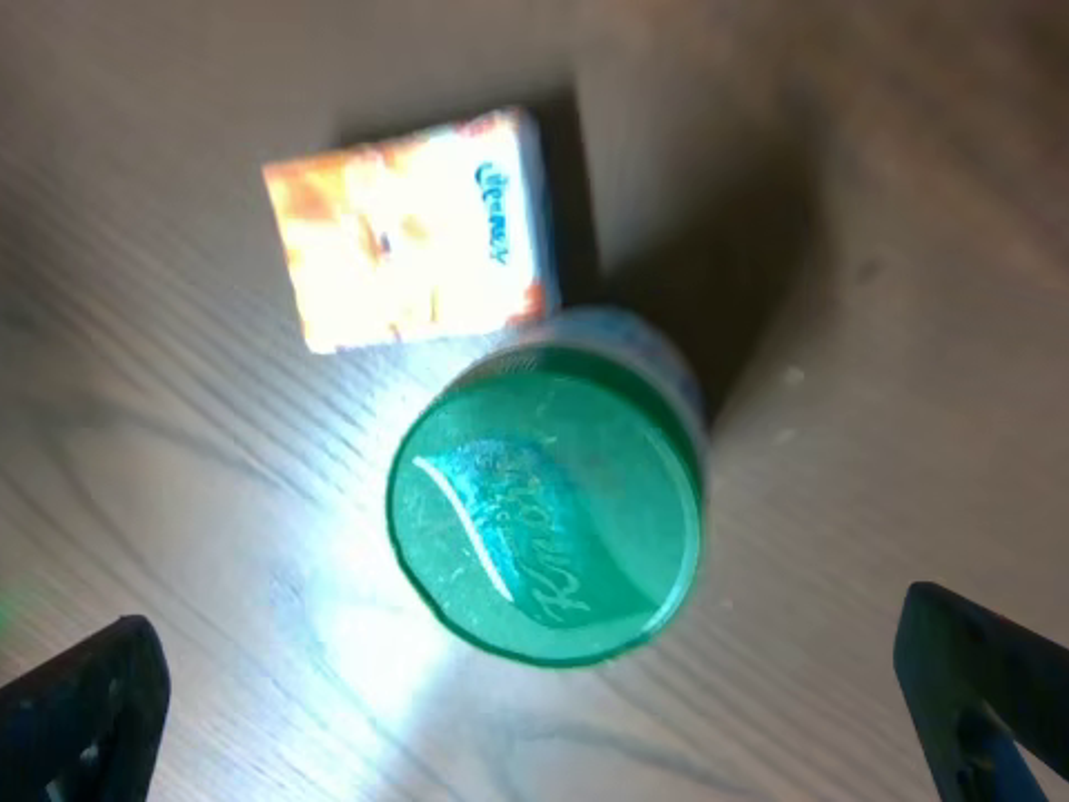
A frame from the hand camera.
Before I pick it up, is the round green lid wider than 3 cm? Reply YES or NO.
YES
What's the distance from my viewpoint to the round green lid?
About 14.3 cm
